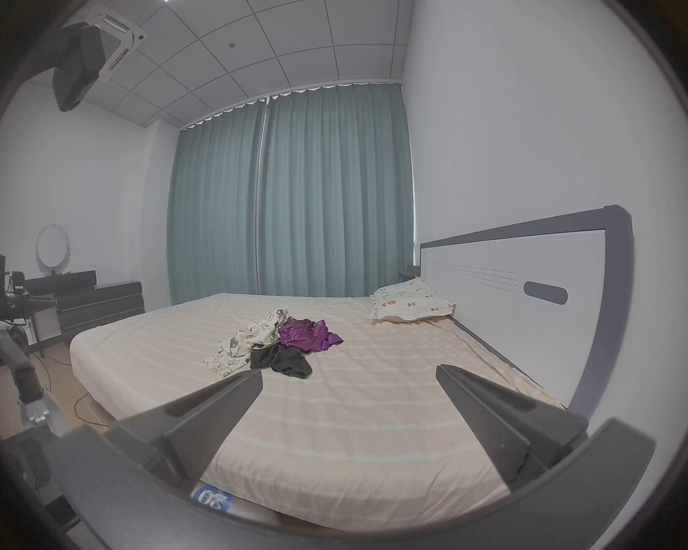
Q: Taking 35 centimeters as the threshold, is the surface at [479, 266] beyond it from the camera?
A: yep
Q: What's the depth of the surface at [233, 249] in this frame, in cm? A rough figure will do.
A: ~206 centimeters
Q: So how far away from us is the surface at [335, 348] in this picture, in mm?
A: ~703 millimeters
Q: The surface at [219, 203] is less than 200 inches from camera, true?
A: yep
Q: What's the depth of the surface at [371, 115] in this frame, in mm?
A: ~1747 millimeters
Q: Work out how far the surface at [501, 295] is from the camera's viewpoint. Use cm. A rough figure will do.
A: ~53 centimeters
